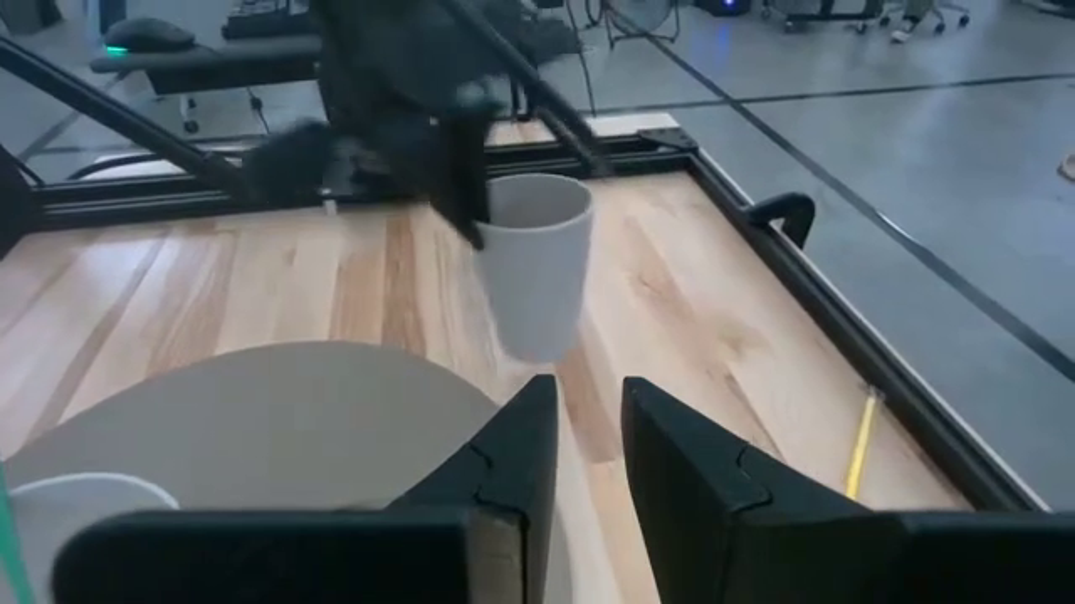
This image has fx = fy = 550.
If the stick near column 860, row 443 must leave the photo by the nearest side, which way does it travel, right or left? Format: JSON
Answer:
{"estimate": "right"}
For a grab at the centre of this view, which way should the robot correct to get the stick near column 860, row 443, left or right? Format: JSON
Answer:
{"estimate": "right"}
